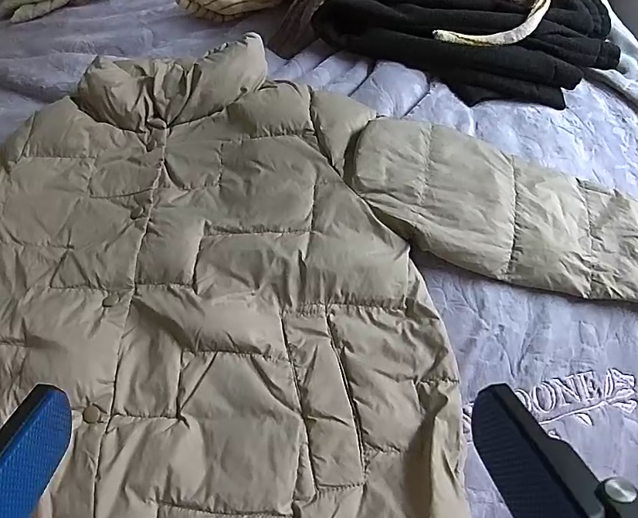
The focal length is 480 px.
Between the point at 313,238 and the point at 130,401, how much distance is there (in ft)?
0.668

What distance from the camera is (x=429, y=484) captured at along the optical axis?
0.297m

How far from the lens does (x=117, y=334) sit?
36.1 centimetres

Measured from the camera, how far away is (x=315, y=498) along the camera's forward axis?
0.292m

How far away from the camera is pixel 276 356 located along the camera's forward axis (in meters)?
0.359

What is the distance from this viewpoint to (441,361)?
361 mm

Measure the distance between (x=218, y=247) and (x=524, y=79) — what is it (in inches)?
18.41

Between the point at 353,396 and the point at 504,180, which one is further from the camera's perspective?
the point at 504,180

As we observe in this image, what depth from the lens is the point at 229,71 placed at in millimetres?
505

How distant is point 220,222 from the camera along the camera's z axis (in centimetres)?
42.9

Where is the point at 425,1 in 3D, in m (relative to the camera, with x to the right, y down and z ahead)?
(0.152, -0.346, 0.570)

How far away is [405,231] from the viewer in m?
0.424

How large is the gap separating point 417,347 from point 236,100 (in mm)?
329

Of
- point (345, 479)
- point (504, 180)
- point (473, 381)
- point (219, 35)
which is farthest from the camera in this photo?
point (219, 35)

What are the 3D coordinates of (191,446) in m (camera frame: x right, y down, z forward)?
(-0.087, 0.133, 0.309)

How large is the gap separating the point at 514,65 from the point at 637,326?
36.4cm

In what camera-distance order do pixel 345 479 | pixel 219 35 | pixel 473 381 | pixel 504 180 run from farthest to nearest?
1. pixel 219 35
2. pixel 504 180
3. pixel 473 381
4. pixel 345 479

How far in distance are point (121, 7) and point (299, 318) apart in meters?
0.718

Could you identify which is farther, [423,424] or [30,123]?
[30,123]

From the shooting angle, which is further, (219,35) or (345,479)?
(219,35)

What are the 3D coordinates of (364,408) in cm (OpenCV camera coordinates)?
(3.4, 10.9, 33.5)

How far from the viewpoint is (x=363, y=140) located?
0.459m

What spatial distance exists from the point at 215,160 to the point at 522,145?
364mm
